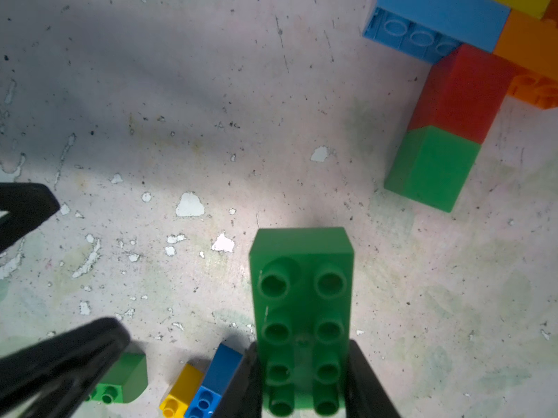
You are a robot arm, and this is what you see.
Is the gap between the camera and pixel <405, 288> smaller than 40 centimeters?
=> Yes.
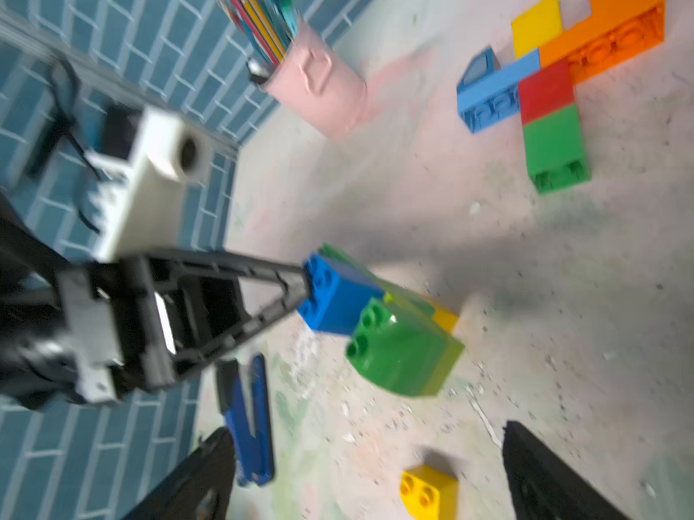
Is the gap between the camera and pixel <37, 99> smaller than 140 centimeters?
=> Yes.
